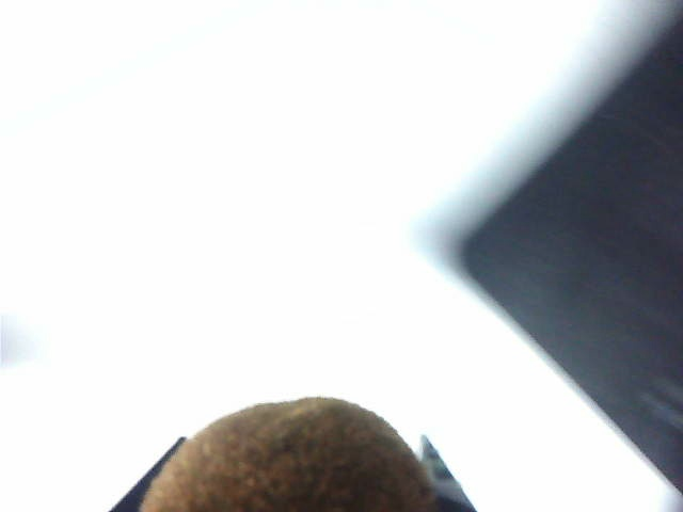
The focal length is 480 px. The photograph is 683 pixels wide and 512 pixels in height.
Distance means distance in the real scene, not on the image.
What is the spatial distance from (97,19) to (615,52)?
177mm

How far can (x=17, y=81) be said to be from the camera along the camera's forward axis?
7.04 inches

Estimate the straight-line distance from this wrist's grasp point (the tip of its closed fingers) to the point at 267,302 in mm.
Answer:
93

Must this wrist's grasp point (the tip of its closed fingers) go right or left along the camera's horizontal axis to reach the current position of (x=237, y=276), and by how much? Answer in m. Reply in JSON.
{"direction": "left", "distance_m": 0.033}

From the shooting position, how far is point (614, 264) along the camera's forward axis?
16.9 centimetres

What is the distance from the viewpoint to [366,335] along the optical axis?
0.184 meters

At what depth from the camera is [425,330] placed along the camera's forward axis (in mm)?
182

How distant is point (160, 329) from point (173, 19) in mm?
113

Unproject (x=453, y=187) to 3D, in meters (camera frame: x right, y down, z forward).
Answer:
(0.037, -0.024, 0.171)

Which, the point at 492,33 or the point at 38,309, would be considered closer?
the point at 492,33

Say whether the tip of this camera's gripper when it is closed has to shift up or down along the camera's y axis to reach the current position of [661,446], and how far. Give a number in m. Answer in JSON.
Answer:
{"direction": "down", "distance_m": 0.034}

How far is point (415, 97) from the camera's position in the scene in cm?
16.7

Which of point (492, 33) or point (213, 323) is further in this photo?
point (213, 323)

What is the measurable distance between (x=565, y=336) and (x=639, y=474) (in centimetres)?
6.3

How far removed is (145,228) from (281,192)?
2.13 inches

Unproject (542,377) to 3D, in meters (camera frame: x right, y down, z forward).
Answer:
(0.072, 0.046, 0.181)

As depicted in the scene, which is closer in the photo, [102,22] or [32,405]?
[102,22]

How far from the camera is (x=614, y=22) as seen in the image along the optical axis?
0.158 metres

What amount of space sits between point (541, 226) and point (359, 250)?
65 millimetres

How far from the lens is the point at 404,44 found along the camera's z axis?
0.165 m

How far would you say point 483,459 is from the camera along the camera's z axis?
7.41 inches

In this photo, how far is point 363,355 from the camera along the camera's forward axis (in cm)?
18.5

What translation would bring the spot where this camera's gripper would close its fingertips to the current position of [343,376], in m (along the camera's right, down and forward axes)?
(0.007, 0.010, 0.092)

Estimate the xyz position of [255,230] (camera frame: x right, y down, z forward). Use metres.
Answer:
(-0.034, -0.009, 0.180)

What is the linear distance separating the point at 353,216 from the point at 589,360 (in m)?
0.100
